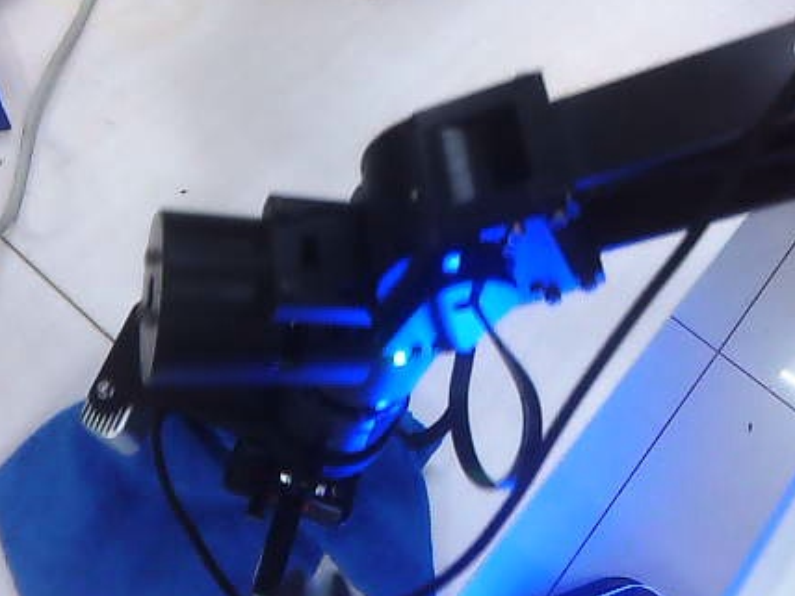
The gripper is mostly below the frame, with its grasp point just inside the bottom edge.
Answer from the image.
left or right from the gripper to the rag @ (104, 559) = Left
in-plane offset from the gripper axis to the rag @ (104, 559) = Left 0.14 m, down 0.27 m
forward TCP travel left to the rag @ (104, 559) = 0.24 m
